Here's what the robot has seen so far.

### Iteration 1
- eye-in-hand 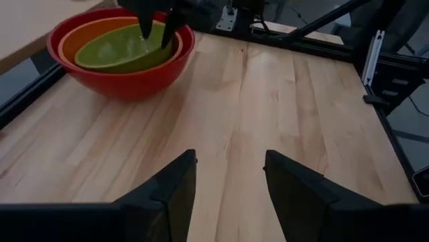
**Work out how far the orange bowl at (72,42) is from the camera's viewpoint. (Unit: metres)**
It's roughly 0.412 m from the lens.

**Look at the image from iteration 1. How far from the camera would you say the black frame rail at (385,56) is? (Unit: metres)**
I'd estimate 0.686 m.

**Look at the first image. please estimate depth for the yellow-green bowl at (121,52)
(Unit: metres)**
0.444 m or so.


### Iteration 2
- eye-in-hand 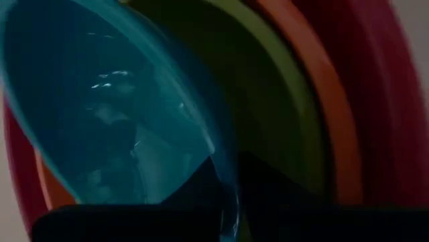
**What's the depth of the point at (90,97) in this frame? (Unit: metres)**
It's roughly 0.138 m from the lens.

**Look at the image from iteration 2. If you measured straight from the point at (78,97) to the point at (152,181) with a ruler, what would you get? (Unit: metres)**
It comes to 0.072 m.

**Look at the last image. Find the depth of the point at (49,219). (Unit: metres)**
It's 0.035 m away.

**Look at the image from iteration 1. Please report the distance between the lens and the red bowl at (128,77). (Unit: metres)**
Close to 0.340 m.

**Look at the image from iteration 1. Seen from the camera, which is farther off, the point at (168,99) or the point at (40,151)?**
The point at (168,99) is further away.

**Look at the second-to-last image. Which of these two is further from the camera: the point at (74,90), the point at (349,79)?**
The point at (349,79) lies farther out.

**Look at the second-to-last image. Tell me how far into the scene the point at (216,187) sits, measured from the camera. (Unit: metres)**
Somewhere near 0.346 m.

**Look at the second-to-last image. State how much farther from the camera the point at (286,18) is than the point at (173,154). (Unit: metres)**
Depth difference is 2.735 m.

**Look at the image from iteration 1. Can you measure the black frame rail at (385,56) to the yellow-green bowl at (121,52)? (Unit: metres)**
approx 0.779 m

